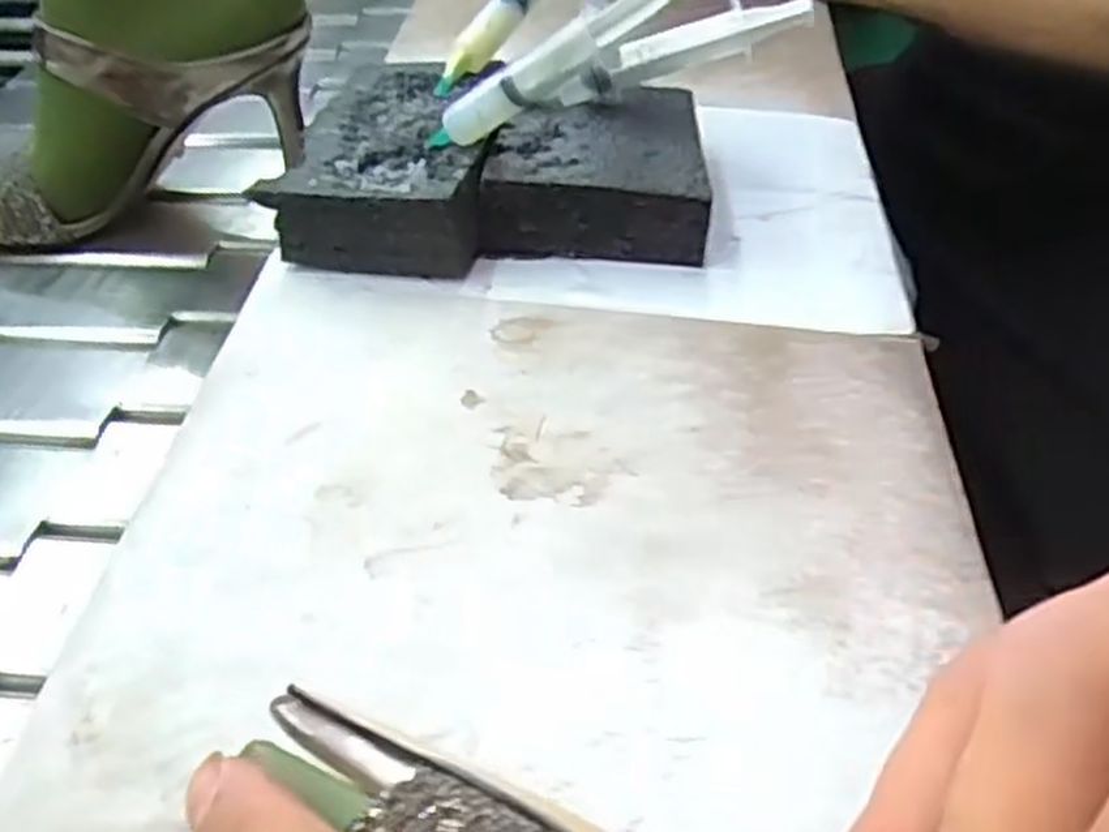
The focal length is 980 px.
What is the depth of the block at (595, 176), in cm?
40.6
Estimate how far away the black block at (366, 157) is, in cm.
41.4
